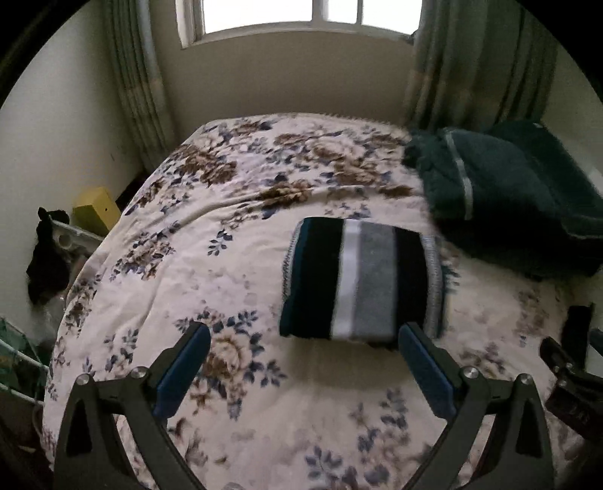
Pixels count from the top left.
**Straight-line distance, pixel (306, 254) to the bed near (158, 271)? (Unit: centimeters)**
About 39.7 centimetres

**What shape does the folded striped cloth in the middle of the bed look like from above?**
It looks roughly rectangular.

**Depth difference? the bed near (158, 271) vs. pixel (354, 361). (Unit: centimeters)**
About 12.3 centimetres

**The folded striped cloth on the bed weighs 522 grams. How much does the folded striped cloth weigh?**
The folded striped cloth weighs 522 grams.

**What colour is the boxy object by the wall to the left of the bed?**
Yellow

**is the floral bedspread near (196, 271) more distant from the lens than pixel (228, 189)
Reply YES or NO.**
NO

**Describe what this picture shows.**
A two-fingered gripper reaches over a bed with a flowered cover, on which lie a folded striped cloth and a bundle of dark green fabric, with a curtained window behind.

